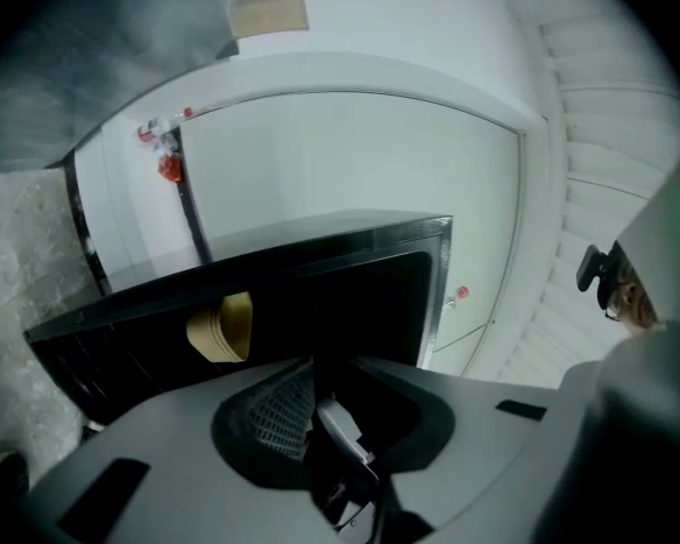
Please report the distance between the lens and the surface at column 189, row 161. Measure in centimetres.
46
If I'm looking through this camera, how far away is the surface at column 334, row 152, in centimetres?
58
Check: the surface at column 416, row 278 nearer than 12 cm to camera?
No.
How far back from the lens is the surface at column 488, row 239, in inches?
38
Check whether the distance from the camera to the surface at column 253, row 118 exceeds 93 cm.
No.
